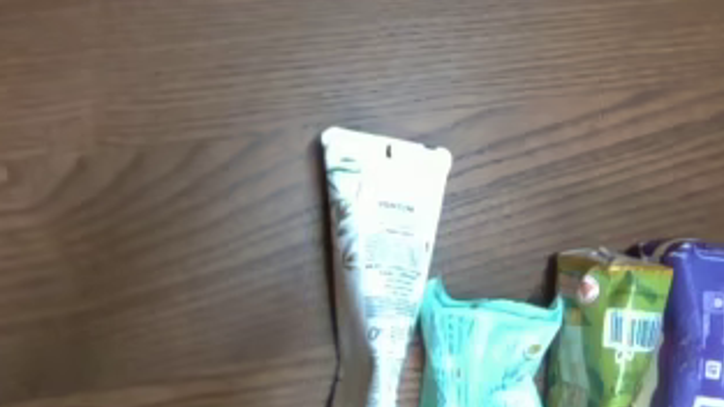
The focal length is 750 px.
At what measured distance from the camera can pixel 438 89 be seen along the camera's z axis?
42.8 cm

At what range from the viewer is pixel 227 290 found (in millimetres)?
407

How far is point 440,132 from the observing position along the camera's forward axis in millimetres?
427

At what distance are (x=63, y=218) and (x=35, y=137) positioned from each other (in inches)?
1.79

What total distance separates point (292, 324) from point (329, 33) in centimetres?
16.3

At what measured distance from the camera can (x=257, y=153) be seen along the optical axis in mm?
413

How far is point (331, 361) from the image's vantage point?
41.1 centimetres

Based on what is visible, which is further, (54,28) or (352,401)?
(54,28)

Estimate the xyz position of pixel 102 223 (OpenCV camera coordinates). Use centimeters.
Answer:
(-13.7, 1.0, 40.1)

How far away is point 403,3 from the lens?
1.405 feet

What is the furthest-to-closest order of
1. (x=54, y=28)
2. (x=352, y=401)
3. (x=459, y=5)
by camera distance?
(x=459, y=5)
(x=54, y=28)
(x=352, y=401)

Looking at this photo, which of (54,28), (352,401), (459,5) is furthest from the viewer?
(459,5)

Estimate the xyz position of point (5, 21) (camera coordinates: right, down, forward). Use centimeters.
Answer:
(-19.0, -9.7, 40.0)

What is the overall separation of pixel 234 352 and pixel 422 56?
19.4 centimetres

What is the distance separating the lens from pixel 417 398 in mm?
416

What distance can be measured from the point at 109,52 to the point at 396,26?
6.25 inches

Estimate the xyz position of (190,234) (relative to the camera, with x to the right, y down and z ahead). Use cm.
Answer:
(-9.1, 1.6, 40.6)

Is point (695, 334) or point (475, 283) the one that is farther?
point (475, 283)

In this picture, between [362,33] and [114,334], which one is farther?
[362,33]

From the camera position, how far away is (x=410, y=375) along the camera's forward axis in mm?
416

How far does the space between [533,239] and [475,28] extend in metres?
0.13

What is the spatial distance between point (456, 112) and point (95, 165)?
0.20 m

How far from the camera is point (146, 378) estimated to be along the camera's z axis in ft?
1.31
